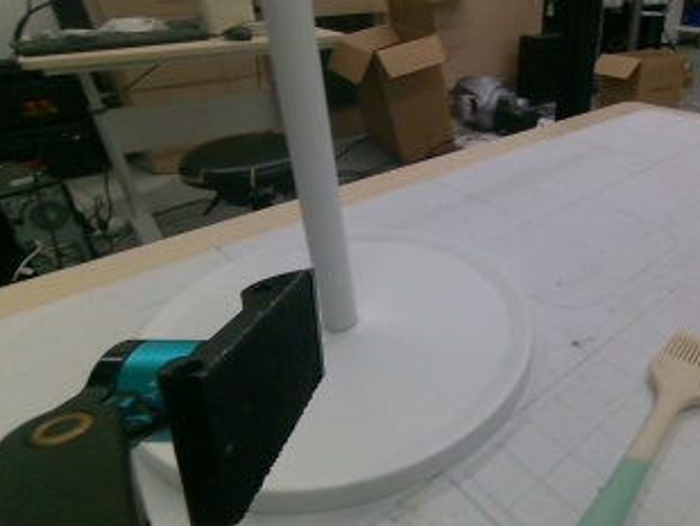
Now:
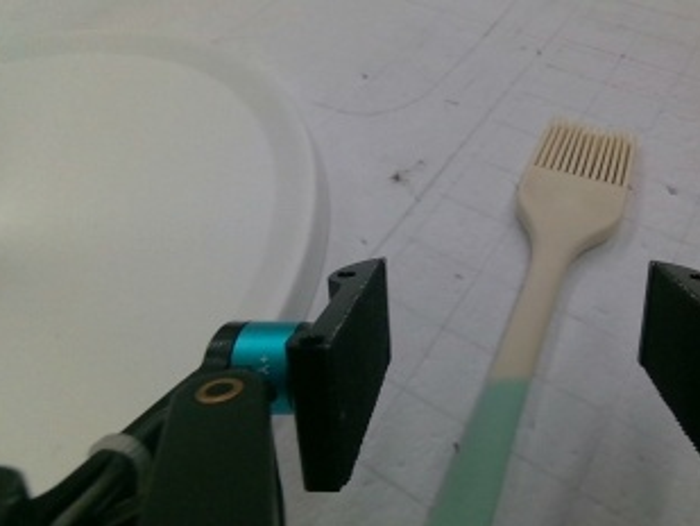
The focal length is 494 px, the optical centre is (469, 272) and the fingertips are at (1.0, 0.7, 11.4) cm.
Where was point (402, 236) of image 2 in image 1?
[576, 375]
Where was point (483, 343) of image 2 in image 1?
[621, 441]
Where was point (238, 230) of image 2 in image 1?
[486, 350]
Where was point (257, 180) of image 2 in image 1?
[497, 327]
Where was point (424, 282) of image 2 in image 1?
[587, 401]
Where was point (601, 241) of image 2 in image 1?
out of view
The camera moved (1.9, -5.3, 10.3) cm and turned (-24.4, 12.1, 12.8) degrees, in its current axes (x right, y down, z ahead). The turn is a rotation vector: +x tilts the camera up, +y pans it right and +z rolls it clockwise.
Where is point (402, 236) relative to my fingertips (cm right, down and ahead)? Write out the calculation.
Match in image 1: (576, 375)
Lens distortion: small
With the camera's turn undone = (576, 375) rotated by (24.4, -12.1, -12.8) degrees = (466, 148)
Disparity in y = 148 − 236 = -88 px
Pixels from centre = 148 − 272 = -124 px
Depth = (focal length × move down − pixels from centre × move ahead) ÷ disparity = (494 × (-5.3) − (-124) × 10.3) ÷ (-88) = (-2618.2 − (-1277.2)) ÷ (-88) = -1341 ÷ (-88) = 15.2 cm
Right of the camera = (x − centre x) × depth ÷ focal length = (402 − 469) × 15.2 ÷ 494 = -2.1 cm
Down from the camera = (y − centre y) × depth ÷ focal length = (236 − 272) × 15.2 ÷ 494 = -1.1 cm
Offset = (right, down, depth) − fingertips = (-2.1, -1.1, 15.2) − (1.0, 0.7, 11.4) = (-3.1, -1.8, 3.8) cm
Would closing now pinch that exact spot? no
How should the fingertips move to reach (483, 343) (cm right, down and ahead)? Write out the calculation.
Match in image 1: (621, 441)
Lens distortion: small
With the camera's turn undone = (621, 441) rotated by (24.4, -12.1, -12.8) degrees = (516, 199)
Disparity in y = 199 − 343 = -144 px
Pixels from centre = 199 − 272 = -73 px
Depth = (focal length × move down − pixels from centre × move ahead) ÷ disparity = (494 × (-5.3) − (-73) × 10.3) ÷ (-144) = (-2618.2 − (-751.9)) ÷ (-144) = -1866.3 ÷ (-144) = 13.0 cm
Right of the camera = (x − centre x) × depth ÷ focal length = (483 − 469) × 13.0 ÷ 494 = 0.4 cm
Down from the camera = (y − centre y) × depth ÷ focal length = (343 − 272) × 13.0 ÷ 494 = 1.9 cm
Offset = (right, down, depth) − fingertips = (0.4, 1.9, 13.0) − (1.0, 0.7, 11.4) = (-0.6, 1.2, 1.6) cm
Would closing now pinch that exact spot? maybe
